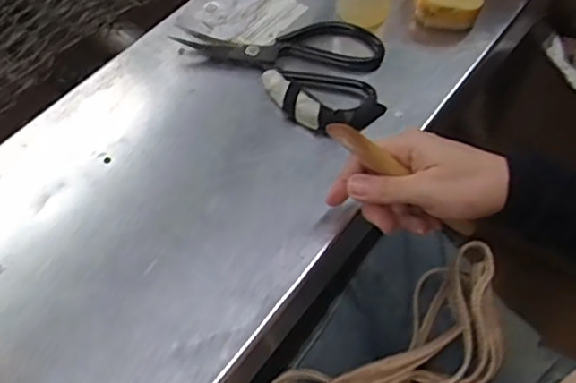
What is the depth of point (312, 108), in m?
0.52
